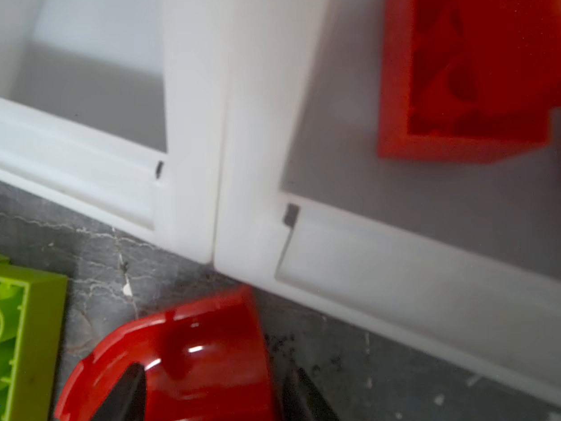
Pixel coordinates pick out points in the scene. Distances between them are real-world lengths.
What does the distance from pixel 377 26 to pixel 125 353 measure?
0.433 ft

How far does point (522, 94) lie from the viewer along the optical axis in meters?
0.072

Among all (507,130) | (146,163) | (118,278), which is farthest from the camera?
(118,278)

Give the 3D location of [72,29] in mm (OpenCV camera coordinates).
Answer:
(-86, -71, 109)

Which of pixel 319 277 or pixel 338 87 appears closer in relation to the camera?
pixel 319 277

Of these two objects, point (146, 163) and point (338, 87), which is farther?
point (338, 87)

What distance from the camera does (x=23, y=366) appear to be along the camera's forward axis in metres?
0.082

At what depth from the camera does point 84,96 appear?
107 mm

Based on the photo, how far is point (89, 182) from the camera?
2.73 inches

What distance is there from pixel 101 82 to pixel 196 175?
88 mm

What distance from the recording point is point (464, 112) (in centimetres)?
8.4

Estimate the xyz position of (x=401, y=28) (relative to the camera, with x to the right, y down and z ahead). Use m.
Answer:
(0.031, -0.046, 0.090)

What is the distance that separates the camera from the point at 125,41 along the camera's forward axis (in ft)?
0.359

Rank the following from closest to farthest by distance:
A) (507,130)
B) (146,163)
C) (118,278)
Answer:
(146,163)
(507,130)
(118,278)

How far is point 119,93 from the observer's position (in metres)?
0.108

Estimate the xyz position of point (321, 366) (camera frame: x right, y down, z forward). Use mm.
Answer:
(12, 48, 106)

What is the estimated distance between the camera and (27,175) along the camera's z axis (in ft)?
0.238

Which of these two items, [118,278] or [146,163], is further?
[118,278]

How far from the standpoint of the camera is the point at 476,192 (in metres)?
0.107

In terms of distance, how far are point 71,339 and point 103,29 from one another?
116 millimetres

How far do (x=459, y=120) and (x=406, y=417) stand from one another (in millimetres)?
84

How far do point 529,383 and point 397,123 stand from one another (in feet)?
0.193

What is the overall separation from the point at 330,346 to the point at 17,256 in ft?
0.409
